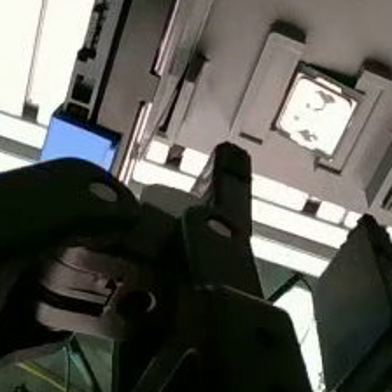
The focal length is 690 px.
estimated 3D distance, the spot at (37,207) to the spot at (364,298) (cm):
7
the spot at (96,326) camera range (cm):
12
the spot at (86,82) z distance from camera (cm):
21
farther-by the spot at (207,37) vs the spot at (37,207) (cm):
24
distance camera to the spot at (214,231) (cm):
12
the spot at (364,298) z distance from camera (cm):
13
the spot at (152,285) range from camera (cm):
11
